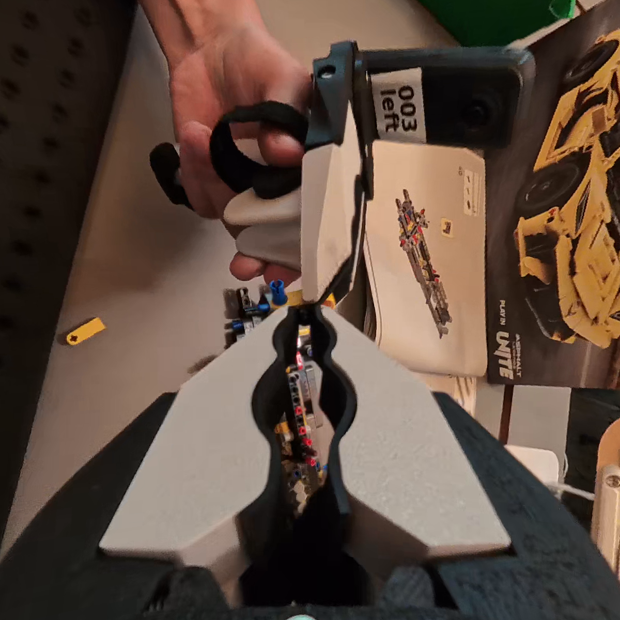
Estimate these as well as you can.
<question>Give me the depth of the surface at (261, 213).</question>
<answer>I'd estimate 7.1 inches.</answer>
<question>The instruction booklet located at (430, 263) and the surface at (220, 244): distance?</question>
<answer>Roughly 9.3 inches in a straight line.</answer>
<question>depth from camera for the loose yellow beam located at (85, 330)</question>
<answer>I'd estimate 10.3 inches.</answer>
